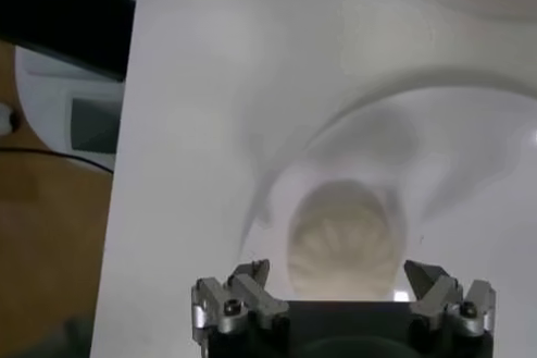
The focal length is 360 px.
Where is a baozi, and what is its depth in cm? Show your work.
Pixel: (341, 244)
Edges: (289, 239), (400, 239)
Size in pixels = 400 - 289 = 111 px
True size: about 8.4 cm
Distance = focal length * true size / size in pixels = 360 * 8.4 / 111 = 27.2 cm
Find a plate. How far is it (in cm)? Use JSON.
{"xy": [535, 232], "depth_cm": 26.6}
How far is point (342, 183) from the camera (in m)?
0.27
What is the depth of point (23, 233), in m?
1.16
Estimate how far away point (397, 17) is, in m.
0.29
